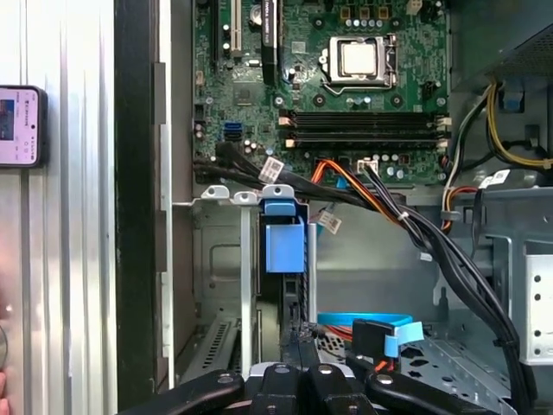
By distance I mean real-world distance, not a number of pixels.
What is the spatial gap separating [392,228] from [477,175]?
0.099 meters

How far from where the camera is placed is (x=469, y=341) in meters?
0.300

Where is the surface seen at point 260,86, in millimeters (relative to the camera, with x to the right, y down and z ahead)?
(-16, -119, 326)

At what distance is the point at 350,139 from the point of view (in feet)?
1.040

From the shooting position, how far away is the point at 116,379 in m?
0.170

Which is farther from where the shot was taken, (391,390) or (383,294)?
(383,294)

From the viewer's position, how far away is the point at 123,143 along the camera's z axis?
16.9cm

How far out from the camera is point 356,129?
1.063ft

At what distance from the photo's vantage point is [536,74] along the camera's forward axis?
29.9 cm

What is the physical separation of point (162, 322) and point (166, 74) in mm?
128

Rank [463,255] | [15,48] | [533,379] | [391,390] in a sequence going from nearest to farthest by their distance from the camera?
[391,390]
[533,379]
[463,255]
[15,48]

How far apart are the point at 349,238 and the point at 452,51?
21.3 centimetres

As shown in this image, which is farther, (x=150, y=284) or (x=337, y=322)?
(x=337, y=322)

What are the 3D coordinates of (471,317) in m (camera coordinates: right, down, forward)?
(0.172, 0.094, 0.300)

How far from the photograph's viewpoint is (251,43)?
0.326 meters

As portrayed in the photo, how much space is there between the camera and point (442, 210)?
314 millimetres

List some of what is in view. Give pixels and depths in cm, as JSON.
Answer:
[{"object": "phone", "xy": [19, 125], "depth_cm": 32.7}]

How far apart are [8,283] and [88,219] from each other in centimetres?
10.4
